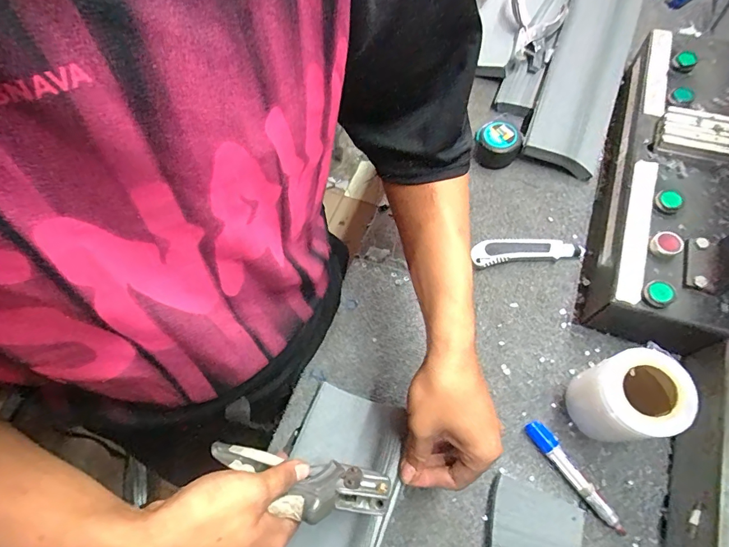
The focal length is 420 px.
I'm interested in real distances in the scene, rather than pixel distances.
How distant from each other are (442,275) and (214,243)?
0.613ft

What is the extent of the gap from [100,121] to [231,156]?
0.064 m

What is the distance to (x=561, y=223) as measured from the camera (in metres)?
0.565

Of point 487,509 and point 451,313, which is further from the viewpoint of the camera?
point 487,509

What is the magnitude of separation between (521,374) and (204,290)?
37.7cm

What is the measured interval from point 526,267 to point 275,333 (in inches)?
13.60

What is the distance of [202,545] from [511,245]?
0.462 m

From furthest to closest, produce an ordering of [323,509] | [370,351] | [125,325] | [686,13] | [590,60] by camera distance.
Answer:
[686,13]
[590,60]
[370,351]
[323,509]
[125,325]

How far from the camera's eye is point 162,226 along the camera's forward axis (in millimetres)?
236

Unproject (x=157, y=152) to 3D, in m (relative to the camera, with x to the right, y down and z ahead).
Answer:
(-0.100, -0.059, 0.202)

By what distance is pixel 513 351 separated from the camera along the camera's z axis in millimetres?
506

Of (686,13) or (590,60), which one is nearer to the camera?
(590,60)

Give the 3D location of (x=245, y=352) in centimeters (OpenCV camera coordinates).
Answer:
(-9.6, 6.4, 33.8)

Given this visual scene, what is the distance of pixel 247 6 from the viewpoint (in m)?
0.197

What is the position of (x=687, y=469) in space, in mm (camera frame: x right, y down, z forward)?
(330, 200, 427)

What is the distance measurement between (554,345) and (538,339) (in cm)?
1.9

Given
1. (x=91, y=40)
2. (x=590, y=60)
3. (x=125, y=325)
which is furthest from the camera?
(x=590, y=60)

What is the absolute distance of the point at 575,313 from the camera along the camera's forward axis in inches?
20.45

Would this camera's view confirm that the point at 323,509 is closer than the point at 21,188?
No

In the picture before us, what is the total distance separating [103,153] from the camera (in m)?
0.190

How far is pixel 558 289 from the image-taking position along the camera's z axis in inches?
21.01

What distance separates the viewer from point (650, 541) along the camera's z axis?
1.359 feet

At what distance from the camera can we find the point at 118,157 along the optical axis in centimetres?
19.5
